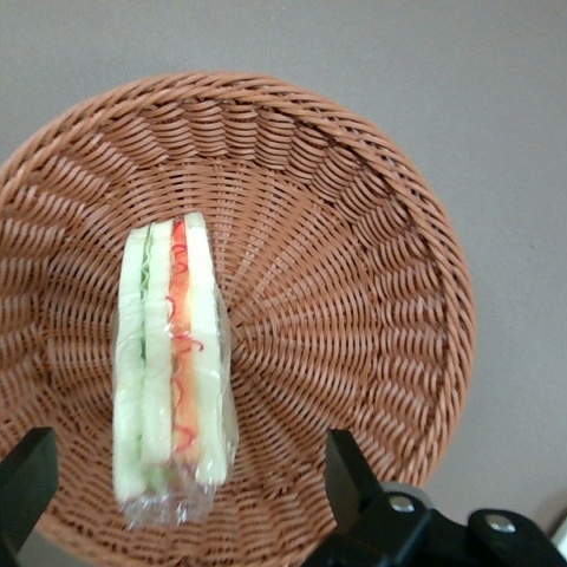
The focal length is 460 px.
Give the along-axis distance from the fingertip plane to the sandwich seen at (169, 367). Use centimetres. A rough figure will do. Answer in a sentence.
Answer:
The approach-axis offset between the TCP and the sandwich seen at (169, 367) is 4 cm.
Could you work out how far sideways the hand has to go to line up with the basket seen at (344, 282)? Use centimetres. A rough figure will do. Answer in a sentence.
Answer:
The lateral offset of the basket seen at (344, 282) from the gripper fingertips is 9 cm to the right.
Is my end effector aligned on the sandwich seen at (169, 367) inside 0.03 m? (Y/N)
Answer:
Y.
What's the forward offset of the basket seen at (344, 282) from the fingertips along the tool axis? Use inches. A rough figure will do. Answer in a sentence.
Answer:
Projected onto the approach axis, the distance from the fingertips to the basket seen at (344, 282) comes to 5 in.
